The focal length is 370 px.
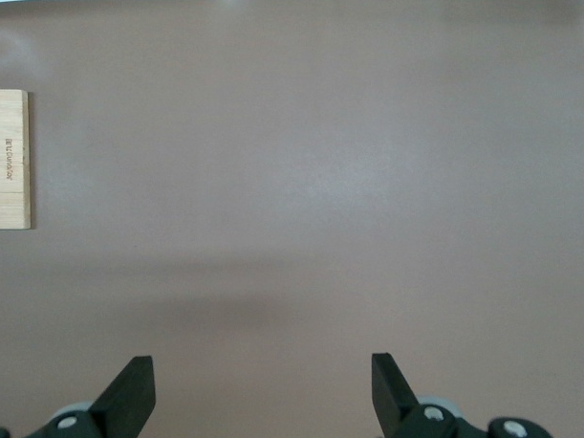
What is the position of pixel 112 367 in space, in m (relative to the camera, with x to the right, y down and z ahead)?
(-0.320, 0.265, 0.648)

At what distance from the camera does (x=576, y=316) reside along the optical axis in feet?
2.12

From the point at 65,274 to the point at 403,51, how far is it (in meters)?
0.71

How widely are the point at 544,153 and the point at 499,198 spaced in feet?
0.36

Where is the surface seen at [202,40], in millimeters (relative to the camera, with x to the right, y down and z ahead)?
(-154, -307, 634)

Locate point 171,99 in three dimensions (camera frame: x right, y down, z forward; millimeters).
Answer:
(-208, -206, 637)

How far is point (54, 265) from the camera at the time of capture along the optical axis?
644 millimetres

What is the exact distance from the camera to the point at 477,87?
63.6 centimetres

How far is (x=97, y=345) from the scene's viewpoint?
2.125 feet

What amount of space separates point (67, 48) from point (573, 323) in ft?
3.31

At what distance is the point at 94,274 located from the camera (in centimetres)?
64.5

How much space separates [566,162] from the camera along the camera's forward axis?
639mm

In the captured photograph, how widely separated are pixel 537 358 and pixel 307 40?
2.252 ft

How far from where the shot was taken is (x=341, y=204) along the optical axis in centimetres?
64.2

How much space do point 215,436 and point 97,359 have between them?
251 mm

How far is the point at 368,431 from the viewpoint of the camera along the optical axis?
25.68 inches

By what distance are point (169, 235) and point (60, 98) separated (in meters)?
0.30

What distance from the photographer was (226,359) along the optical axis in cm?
64.9
